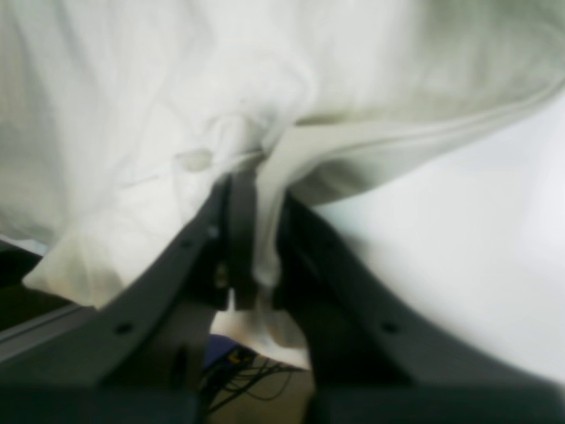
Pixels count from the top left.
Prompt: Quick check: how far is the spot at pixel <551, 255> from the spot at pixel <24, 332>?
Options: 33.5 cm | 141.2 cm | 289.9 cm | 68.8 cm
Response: 33.5 cm

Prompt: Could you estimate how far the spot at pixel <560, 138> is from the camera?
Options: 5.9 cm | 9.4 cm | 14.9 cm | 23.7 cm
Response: 9.4 cm

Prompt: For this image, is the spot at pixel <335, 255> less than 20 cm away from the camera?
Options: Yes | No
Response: Yes

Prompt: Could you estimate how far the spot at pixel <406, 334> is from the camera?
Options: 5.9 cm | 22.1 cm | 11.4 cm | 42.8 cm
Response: 5.9 cm

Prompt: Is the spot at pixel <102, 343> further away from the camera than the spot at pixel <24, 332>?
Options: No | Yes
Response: No

